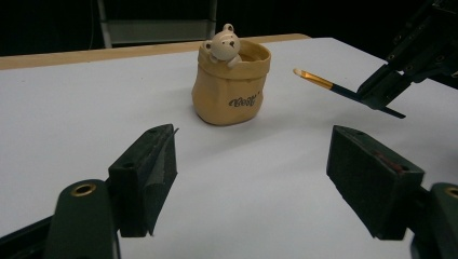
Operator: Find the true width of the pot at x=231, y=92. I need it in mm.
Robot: 73
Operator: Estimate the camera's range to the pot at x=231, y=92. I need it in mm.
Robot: 242
